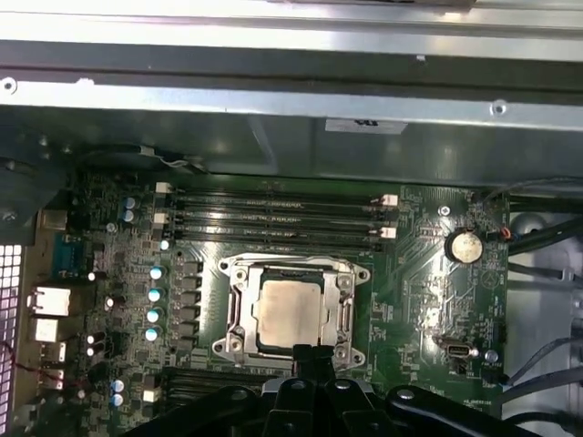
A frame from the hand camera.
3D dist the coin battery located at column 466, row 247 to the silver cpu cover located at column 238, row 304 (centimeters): 16
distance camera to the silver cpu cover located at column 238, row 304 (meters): 0.24
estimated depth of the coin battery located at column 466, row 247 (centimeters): 24
